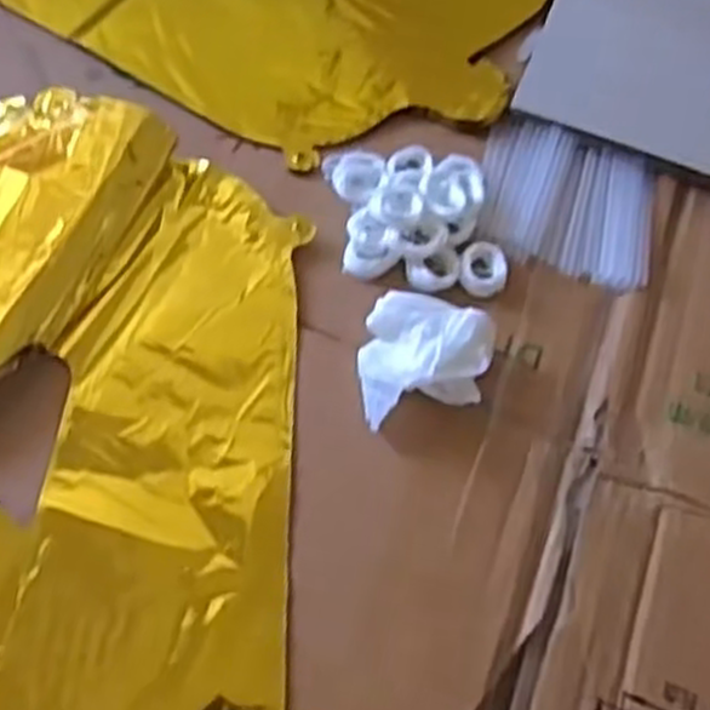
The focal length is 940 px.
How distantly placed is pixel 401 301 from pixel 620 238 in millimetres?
129

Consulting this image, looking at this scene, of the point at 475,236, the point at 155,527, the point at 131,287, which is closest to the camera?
the point at 155,527

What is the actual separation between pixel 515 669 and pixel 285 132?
0.279 m

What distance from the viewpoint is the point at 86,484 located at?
39.7 cm

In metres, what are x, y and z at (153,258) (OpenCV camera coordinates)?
(-0.099, -0.047, 0.449)

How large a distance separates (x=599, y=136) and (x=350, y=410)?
8.63 inches

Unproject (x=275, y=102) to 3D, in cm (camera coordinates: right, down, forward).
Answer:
(-4.4, -14.0, 50.8)

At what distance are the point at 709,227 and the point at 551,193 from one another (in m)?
0.083

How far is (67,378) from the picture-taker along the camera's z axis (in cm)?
41.5

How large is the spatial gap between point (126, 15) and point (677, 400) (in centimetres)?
36.0

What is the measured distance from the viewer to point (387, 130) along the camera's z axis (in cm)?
51.1

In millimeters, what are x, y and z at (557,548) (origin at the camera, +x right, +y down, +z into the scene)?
(82, 78, 421)

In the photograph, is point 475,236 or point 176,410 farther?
point 475,236

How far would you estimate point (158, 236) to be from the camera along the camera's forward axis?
1.493ft

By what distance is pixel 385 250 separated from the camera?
466mm

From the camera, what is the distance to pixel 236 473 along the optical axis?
0.410m

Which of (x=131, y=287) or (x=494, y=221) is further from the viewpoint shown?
(x=494, y=221)

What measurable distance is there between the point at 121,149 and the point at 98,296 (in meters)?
0.073

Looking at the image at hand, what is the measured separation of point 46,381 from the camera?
41.2cm

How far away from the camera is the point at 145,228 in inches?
17.90

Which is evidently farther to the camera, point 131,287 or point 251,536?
point 131,287

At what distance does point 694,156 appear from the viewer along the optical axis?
0.532 meters

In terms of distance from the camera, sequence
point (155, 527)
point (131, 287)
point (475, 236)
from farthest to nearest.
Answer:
point (475, 236) > point (131, 287) > point (155, 527)
